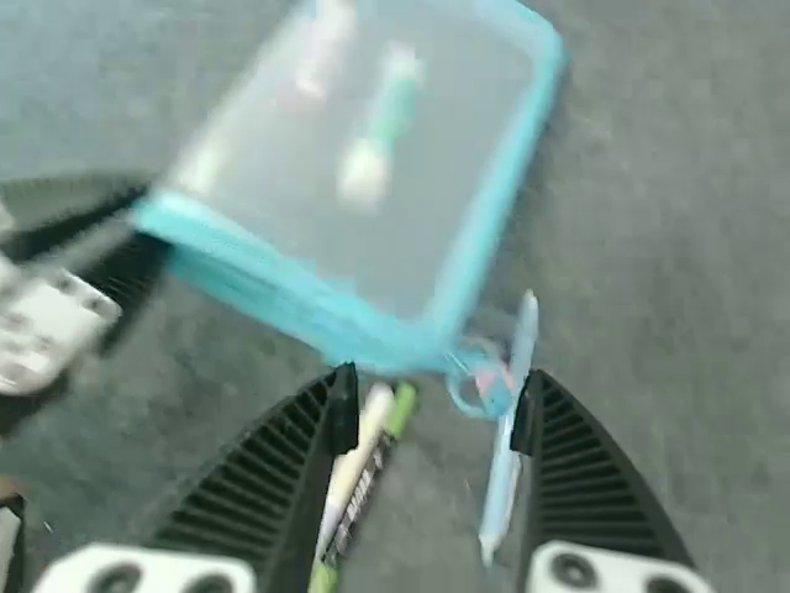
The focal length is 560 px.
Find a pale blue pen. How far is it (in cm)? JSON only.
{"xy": [506, 462], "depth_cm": 29.1}
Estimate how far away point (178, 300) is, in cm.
28.6
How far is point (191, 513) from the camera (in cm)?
8.6
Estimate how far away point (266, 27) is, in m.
0.29
